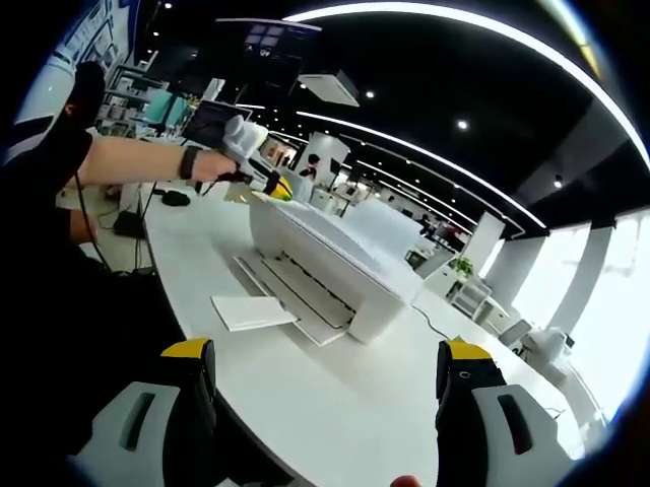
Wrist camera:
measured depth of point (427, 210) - 479.6 cm
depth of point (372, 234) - 63.1 cm
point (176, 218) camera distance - 47.3 cm
